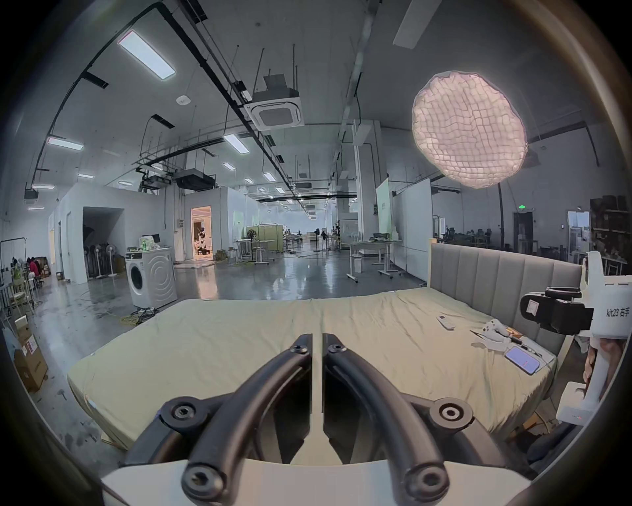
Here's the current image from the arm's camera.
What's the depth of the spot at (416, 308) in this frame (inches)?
38.6

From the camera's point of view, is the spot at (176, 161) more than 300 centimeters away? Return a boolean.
True

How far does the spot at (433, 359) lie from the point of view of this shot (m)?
0.524

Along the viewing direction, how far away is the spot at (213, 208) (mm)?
6938

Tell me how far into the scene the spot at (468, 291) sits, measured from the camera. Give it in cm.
86.5

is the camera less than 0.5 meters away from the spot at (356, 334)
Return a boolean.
False

